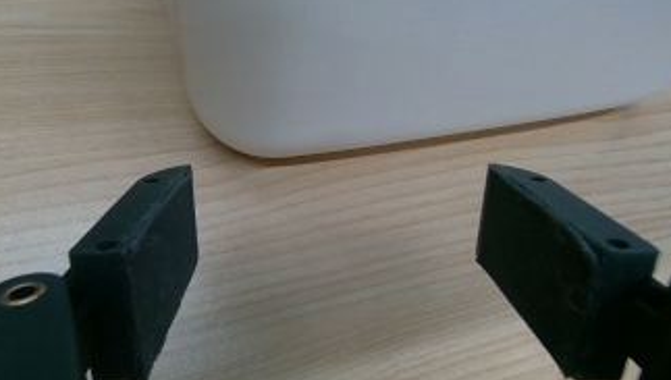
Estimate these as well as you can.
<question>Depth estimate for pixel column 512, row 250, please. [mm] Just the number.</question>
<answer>93</answer>
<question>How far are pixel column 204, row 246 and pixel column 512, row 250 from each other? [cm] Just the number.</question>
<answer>10.3</answer>
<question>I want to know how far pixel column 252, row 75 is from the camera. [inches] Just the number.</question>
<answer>5.4</answer>
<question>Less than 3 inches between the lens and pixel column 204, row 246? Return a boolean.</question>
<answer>false</answer>
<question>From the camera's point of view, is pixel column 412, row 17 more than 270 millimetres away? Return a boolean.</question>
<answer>false</answer>
